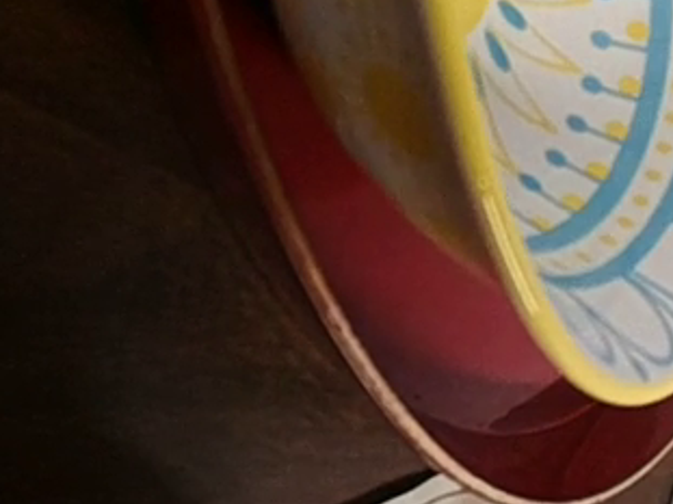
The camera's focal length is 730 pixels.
Q: Check: the spot at pixel (48, 40) nearer than 6 in to camera? Write 1 for yes and 0 for no.
A: 1
Q: Work out how far the spot at pixel (518, 498) is from the camera's viewpoint. Report lengths in inches. Just the number.
A: 5
Q: How far would I have to move to get from the spot at pixel (661, 286) to the spot at pixel (271, 446) in a straight line (inches)? Just the number.
A: 3
Q: Give me the direct distance from the spot at pixel (24, 202) to the spot at pixel (628, 267). Report lengths in inches. Just the number.
A: 3
Q: In this picture, how far from the camera is the spot at pixel (271, 446) (inches)? Just the number.
A: 5
Q: How far back from the lens is the spot at pixel (24, 202) (inches)? Just the number.
A: 3
